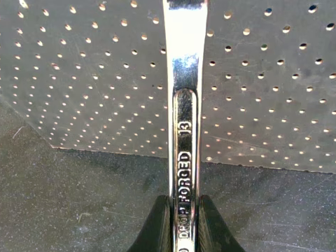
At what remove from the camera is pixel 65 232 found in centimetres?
30.3

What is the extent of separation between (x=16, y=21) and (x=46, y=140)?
0.218 m

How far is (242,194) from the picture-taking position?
0.909 ft

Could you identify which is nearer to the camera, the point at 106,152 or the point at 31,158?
the point at 106,152

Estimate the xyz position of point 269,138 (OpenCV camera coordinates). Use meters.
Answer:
(0.110, 0.014, 0.241)

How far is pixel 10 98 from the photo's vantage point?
0.976ft

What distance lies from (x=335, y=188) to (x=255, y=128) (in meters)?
0.128

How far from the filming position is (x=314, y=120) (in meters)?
0.207

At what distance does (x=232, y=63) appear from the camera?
18.1 centimetres

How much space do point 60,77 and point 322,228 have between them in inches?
12.86

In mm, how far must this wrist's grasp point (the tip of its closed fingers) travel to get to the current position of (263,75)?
138

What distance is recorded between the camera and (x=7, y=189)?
1.194ft

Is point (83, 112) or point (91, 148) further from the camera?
point (91, 148)

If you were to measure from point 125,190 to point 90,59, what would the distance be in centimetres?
18.3

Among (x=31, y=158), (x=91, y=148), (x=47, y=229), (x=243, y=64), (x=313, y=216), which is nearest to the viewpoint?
(x=243, y=64)

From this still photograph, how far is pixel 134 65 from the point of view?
0.682ft

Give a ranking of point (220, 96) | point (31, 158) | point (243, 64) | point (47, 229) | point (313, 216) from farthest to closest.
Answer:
point (31, 158) > point (47, 229) > point (313, 216) > point (220, 96) > point (243, 64)

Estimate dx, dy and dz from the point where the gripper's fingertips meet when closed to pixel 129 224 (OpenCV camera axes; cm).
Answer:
(-5.4, 9.0, 19.4)

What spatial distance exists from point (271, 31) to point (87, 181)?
304 mm

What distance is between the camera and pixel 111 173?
0.337 meters

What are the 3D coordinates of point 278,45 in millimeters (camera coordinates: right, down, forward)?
(80, -58, 159)

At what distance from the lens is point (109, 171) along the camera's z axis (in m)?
0.339

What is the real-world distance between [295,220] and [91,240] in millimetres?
248

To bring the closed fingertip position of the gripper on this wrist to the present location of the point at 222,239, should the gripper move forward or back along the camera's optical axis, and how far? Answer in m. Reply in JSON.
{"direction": "back", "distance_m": 0.030}

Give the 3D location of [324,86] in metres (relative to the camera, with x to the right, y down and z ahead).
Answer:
(0.126, -0.032, 0.174)

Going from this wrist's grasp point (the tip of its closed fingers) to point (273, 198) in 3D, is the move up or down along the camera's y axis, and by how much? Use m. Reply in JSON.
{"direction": "down", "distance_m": 0.051}

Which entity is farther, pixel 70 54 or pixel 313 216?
pixel 313 216
